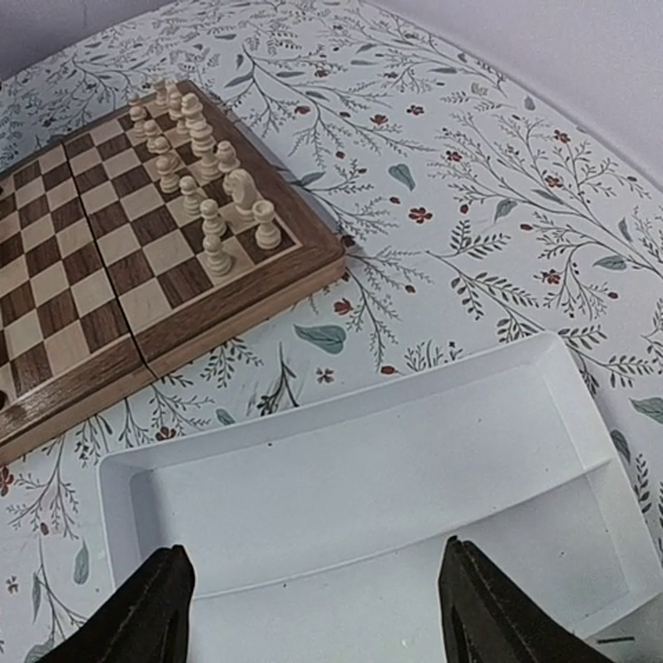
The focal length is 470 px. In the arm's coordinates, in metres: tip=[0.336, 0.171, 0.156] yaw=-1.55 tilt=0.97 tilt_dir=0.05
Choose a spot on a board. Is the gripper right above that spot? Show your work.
Board: pixel (98, 297)
Spot straight below the gripper: (329, 574)
Offset right in the picture ~ -0.145 m
Offset up in the picture ~ 0.165 m
Picture right, in the arm's axes = (cos(yaw), sin(yaw)) = (cos(-1.55), sin(-1.55)) = (0.021, -1.000)
Picture up, in the arm's axes = (-sin(yaw), cos(yaw)) = (1.000, 0.021)
Move = offset right * picture right + offset up * picture up = -0.145 * (0.021, -1.000) + 0.165 * (1.000, 0.021) = (0.162, 0.148) m
New position = tip + move = (0.336, 0.171) + (0.162, 0.148) = (0.498, 0.319) m
Distance to move = sqrt(0.162**2 + 0.148**2) = 0.219 m
Lined up (within 0.02 m)? 0.219 >= 0.02, so no
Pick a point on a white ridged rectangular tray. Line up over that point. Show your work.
White ridged rectangular tray: pixel (312, 514)
Spot straight below the gripper: (329, 574)
Offset right in the picture ~ -0.008 m
Offset up in the picture ~ 0.033 m
Picture right, in the arm's axes = (cos(yaw), sin(yaw)) = (cos(-1.55), sin(-1.55)) = (0.021, -1.000)
Picture up, in the arm's axes = (-sin(yaw), cos(yaw)) = (1.000, 0.021)
Move = offset right * picture right + offset up * picture up = -0.008 * (0.021, -1.000) + 0.033 * (1.000, 0.021) = (0.033, 0.009) m
New position = tip + move = (0.336, 0.171) + (0.033, 0.009) = (0.369, 0.180) m
Distance to move = sqrt(0.033**2 + 0.009**2) = 0.034 m
Already lined up (within 0.02 m)? 0.034 >= 0.02, so no
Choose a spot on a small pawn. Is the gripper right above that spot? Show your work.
Small pawn: pixel (264, 210)
Spot straight below the gripper: (329, 574)
Offset right in the picture ~ -0.030 m
Offset up in the picture ~ 0.202 m
Picture right, in the arm's axes = (cos(yaw), sin(yaw)) = (cos(-1.55), sin(-1.55)) = (0.021, -1.000)
Picture up, in the arm's axes = (-sin(yaw), cos(yaw)) = (1.000, 0.021)
Move = offset right * picture right + offset up * picture up = -0.030 * (0.021, -1.000) + 0.202 * (1.000, 0.021) = (0.201, 0.034) m
New position = tip + move = (0.336, 0.171) + (0.201, 0.034) = (0.537, 0.205) m
Distance to move = sqrt(0.201**2 + 0.034**2) = 0.204 m
Lined up (within 0.02 m)? 0.204 >= 0.02, so no
